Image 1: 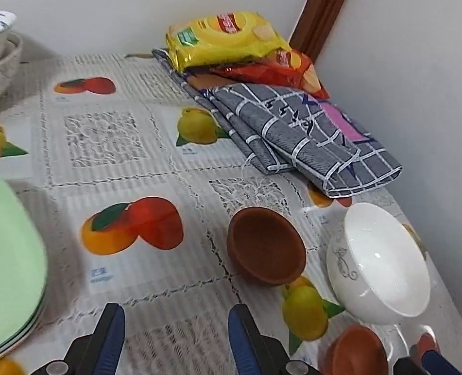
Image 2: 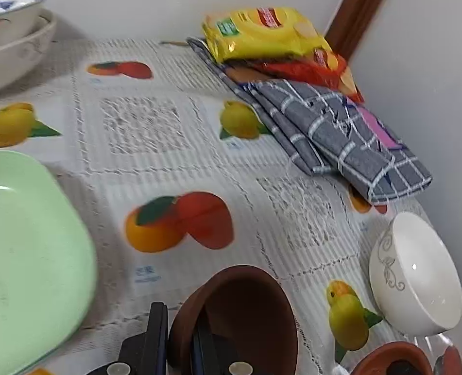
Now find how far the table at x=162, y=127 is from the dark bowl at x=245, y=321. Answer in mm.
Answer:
213 mm.
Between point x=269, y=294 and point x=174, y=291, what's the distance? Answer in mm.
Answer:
79 mm.
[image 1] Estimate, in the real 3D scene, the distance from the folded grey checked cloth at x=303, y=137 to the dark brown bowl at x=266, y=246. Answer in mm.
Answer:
135 mm.
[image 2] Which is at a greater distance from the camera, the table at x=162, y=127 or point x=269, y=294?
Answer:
The table at x=162, y=127.
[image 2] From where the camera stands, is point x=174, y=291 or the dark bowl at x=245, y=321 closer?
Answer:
The dark bowl at x=245, y=321.
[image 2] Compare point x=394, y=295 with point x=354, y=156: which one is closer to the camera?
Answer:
Point x=394, y=295.
